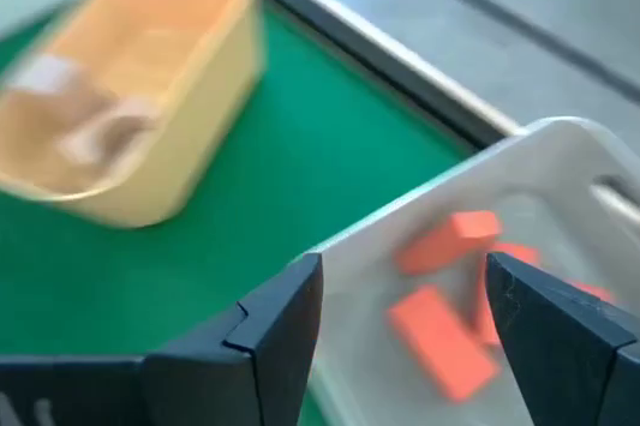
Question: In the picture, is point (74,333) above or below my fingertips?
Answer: Point (74,333) appears below the fingertips in the picture.

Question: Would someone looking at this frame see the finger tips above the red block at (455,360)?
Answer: Yep.

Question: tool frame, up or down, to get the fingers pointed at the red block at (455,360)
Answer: Move down.

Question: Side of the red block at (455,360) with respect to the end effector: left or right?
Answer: Right for the red block at (455,360).

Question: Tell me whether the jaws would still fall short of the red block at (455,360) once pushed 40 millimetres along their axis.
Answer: yep

